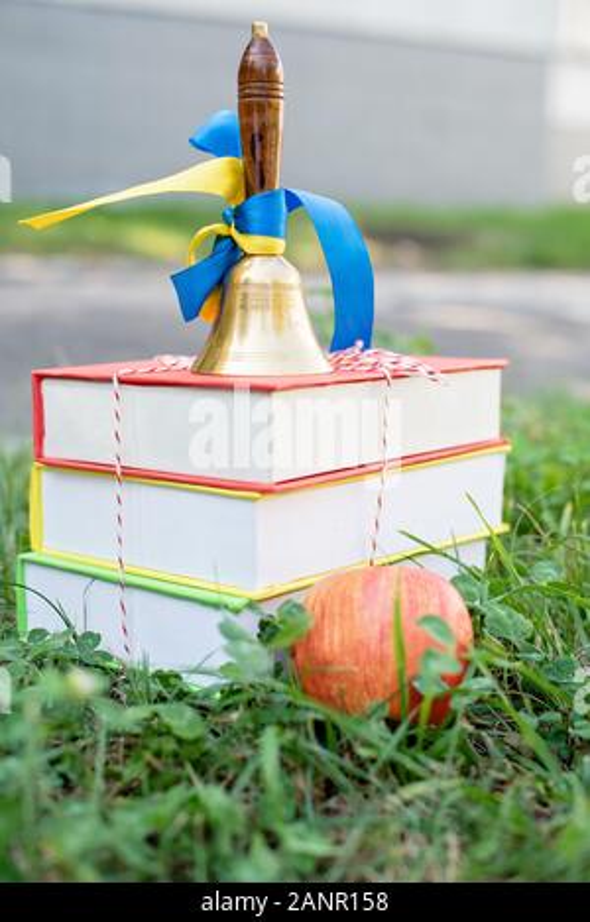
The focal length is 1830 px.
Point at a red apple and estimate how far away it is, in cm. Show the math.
Location: (370, 637)
Edges: (297, 671), (463, 602)
Size in pixels = √((463 − 297)² + (671 − 602)²) = 180 px
Physical size ≈ 7.8 cm
Distance = focal length × physical size / size in pixels = 1830 × 7.8 / 180 = 79.3 cm
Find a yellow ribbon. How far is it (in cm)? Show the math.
Location: (185, 181)
Edges: (22, 219), (284, 240)
Size in pixels = √((284 − 22)² + (240 − 219)²) = 263 px
Physical size ≈ 13.0 cm
Distance = focal length × physical size / size in pixels = 1830 × 13.0 / 263 = 90.5 cm
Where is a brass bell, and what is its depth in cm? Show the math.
Location: (260, 278)
Edges: (260, 22), (264, 372)
Size in pixels = √((264 − 260)² + (372 − 22)²) = 350 px
Physical size ≈ 17.0 cm
Distance = focal length × physical size / size in pixels = 1830 × 17.0 / 350 = 88.9 cm
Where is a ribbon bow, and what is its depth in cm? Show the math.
Location: (254, 232)
Edges: (22, 221), (372, 284)
Size in pixels = √((372 − 22)² + (284 − 221)²) = 356 px
Physical size ≈ 17.9 cm
Distance = focal length × physical size / size in pixels = 1830 × 17.9 / 356 = 92.0 cm
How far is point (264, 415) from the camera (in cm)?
82.6
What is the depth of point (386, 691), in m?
0.794
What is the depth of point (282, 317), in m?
0.892
